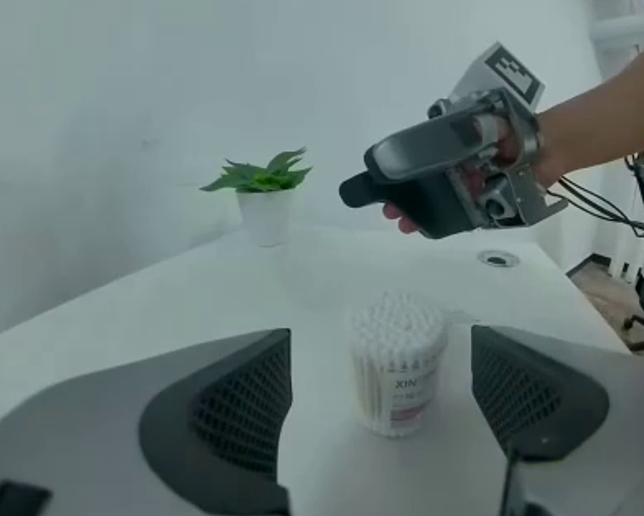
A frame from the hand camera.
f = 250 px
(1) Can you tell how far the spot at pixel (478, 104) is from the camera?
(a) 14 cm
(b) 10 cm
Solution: (a) 14 cm
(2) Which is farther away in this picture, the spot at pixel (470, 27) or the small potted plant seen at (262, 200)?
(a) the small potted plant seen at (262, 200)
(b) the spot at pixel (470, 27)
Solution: (b) the spot at pixel (470, 27)
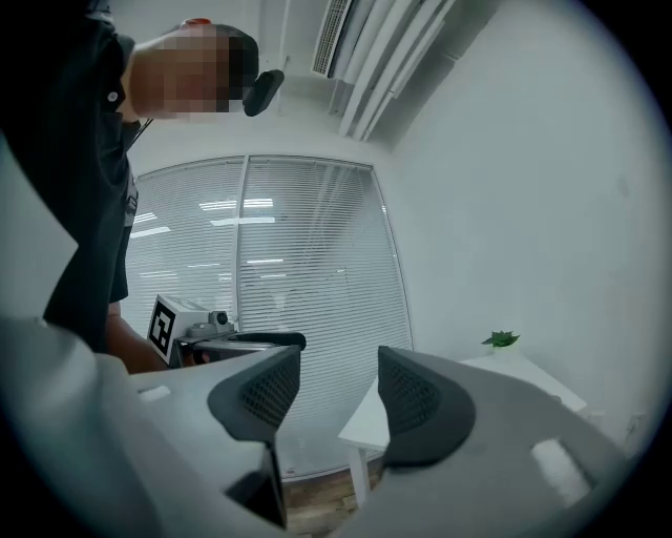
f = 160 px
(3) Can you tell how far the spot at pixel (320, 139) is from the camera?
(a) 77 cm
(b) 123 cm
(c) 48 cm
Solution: (b) 123 cm
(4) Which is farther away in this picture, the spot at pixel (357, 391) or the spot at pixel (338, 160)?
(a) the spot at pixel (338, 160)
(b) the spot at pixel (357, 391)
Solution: (a) the spot at pixel (338, 160)
